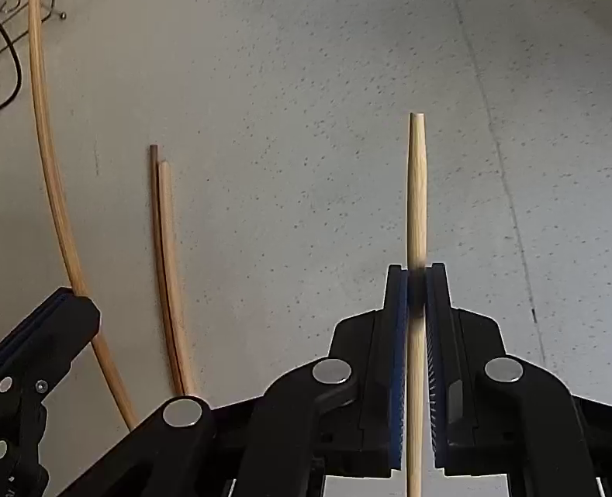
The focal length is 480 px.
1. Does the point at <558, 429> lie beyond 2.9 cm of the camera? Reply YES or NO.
YES.
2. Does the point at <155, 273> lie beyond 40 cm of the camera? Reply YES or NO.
NO.
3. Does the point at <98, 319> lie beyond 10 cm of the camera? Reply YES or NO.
YES.
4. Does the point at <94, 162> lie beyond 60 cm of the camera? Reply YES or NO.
NO.
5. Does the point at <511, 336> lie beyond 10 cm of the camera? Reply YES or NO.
YES.
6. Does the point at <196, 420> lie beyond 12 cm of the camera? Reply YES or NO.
NO.
